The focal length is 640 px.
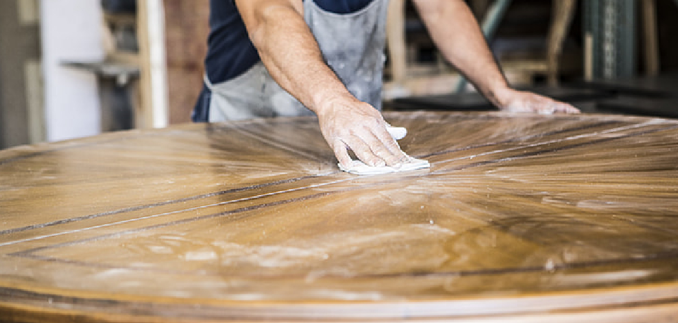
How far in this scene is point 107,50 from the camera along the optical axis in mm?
3887

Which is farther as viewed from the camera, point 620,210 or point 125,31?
point 125,31

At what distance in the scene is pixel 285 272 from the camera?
1.96 ft

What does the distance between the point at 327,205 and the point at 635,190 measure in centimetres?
42

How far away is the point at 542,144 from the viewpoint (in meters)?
1.28

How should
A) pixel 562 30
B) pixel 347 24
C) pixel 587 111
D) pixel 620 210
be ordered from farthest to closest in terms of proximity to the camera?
pixel 562 30 → pixel 587 111 → pixel 347 24 → pixel 620 210

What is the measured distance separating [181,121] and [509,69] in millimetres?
2549

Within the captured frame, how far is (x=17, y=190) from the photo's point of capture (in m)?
1.03

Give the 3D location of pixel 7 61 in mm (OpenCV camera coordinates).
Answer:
(-2258, -679, 4379)

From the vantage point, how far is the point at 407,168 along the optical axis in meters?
1.08

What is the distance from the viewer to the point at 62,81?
12.4 ft

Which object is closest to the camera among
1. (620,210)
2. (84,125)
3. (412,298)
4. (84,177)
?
(412,298)

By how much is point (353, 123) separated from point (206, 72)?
108cm

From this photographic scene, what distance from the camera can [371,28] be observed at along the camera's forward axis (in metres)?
1.95

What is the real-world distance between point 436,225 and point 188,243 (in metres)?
0.28

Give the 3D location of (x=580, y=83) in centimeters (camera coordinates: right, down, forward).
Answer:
(132, -43, 351)

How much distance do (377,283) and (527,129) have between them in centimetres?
99

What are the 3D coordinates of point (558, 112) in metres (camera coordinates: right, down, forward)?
(0.58, -0.13, 1.70)

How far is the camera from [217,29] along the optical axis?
1967 millimetres

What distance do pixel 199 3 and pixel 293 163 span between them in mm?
1909

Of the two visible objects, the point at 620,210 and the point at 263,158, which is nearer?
the point at 620,210

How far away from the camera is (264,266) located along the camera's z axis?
62 centimetres

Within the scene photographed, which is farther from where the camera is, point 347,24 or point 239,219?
point 347,24
